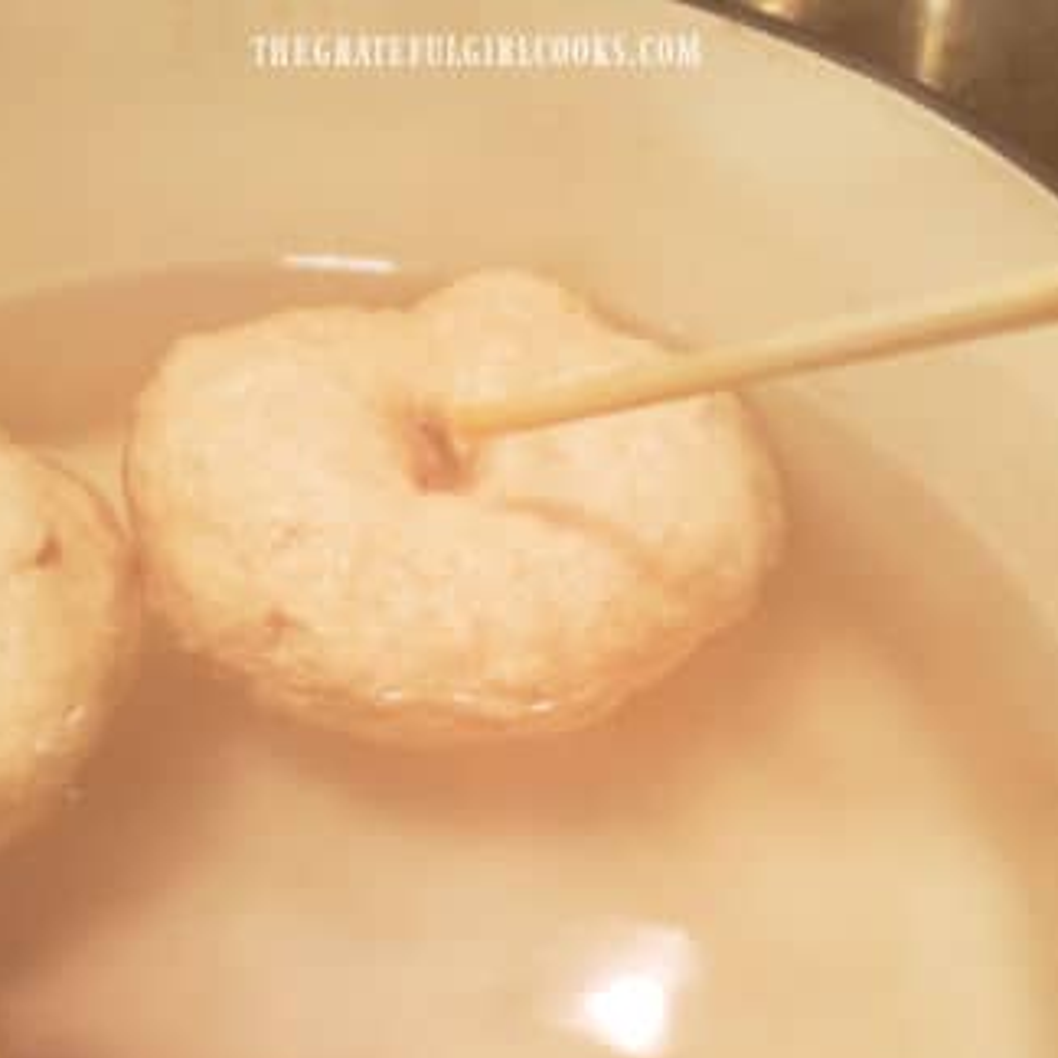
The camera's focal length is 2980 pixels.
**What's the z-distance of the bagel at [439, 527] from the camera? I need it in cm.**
44.4 centimetres.

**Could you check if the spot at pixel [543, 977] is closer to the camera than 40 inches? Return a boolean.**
True

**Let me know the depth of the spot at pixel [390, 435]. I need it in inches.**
18.0 inches.

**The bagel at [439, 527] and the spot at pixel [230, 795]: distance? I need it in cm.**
6.2 centimetres.

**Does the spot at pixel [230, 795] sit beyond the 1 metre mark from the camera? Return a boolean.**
False

